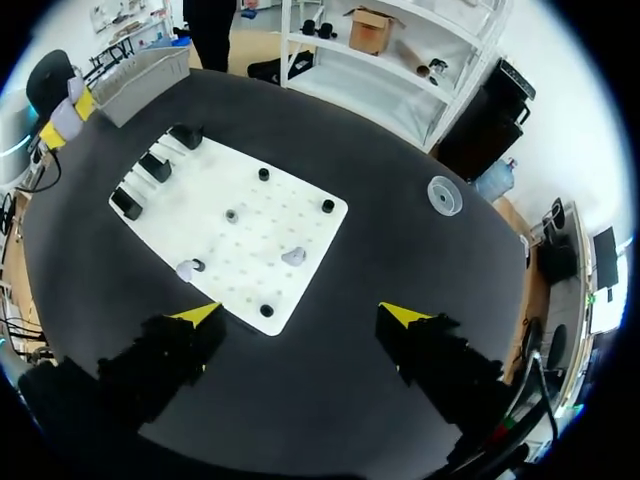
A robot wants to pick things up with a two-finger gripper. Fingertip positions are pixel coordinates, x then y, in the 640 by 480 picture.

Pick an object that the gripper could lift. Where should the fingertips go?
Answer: [[145, 194], [171, 151]]

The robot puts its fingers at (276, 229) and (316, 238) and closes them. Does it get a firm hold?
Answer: No

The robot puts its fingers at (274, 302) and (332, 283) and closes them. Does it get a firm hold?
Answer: No

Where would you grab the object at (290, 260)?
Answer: [[270, 258], [312, 265]]

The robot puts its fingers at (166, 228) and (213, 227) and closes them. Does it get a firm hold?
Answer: No

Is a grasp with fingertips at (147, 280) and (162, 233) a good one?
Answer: No

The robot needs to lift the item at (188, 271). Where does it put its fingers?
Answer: [[172, 267], [219, 279]]

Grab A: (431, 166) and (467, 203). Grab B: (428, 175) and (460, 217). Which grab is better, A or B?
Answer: B

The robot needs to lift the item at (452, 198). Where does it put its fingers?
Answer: [[427, 174], [460, 218]]

